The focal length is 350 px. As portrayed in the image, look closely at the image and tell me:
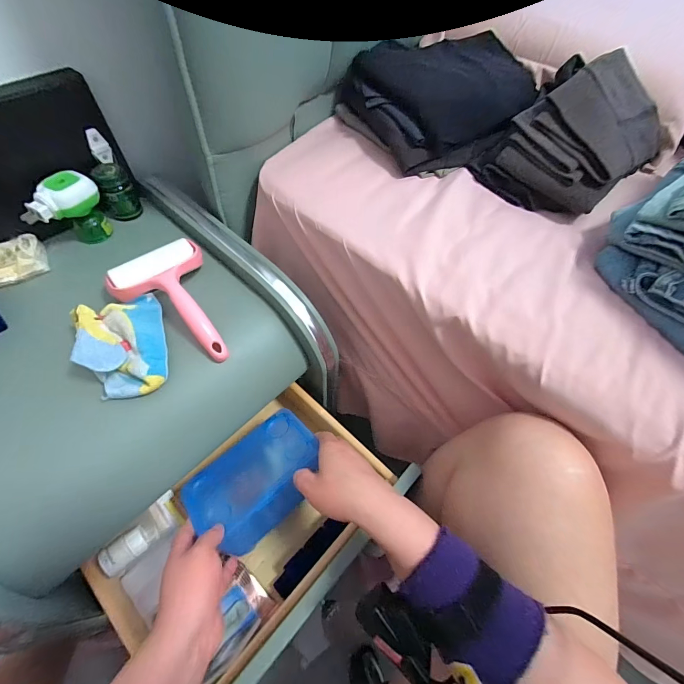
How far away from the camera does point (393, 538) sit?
0.955 ft

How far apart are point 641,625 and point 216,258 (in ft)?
2.345

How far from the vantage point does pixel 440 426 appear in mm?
499

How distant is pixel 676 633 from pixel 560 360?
36.0 centimetres

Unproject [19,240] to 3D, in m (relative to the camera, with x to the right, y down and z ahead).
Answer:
(-0.412, -0.129, 0.447)

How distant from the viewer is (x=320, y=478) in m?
0.342

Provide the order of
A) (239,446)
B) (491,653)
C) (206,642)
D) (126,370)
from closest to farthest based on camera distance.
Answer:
(491,653)
(206,642)
(126,370)
(239,446)

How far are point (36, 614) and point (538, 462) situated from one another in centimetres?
51.7

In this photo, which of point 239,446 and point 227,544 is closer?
point 227,544

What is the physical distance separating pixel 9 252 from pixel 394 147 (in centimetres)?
51.3

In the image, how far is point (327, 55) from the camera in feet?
1.539

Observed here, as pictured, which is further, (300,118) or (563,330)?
(300,118)

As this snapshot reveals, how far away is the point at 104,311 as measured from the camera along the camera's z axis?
401 mm

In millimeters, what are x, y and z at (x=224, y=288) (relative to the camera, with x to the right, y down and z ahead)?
(-166, -75, 495)

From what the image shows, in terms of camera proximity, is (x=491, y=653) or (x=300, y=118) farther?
(x=300, y=118)

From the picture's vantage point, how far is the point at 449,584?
26.7cm

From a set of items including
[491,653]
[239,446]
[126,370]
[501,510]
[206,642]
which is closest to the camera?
[491,653]

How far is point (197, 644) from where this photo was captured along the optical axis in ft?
0.893

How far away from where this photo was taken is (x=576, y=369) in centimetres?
32.6

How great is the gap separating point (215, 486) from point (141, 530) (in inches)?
4.39

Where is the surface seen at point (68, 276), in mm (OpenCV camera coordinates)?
(-376, -91, 481)

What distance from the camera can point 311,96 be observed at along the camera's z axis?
19.50 inches

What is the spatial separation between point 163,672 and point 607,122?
26.52 inches
